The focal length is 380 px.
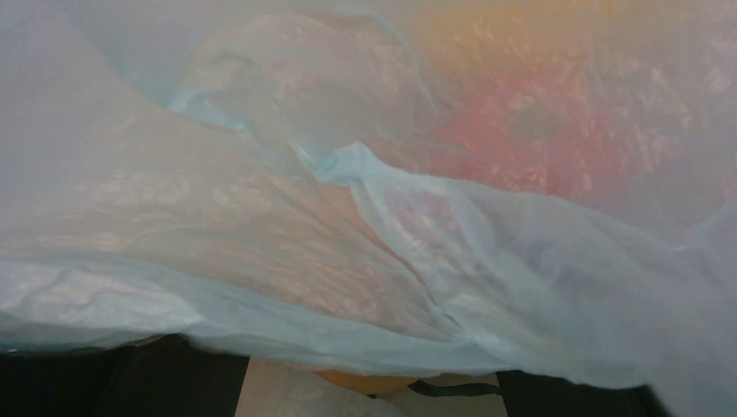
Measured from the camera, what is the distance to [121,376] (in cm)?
6.0

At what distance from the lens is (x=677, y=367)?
0.051 meters

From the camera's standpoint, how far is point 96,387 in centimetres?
5.5

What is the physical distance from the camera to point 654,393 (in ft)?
0.172

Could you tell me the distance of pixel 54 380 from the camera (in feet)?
0.160

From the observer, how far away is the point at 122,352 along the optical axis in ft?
0.210

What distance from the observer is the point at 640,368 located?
5.6cm
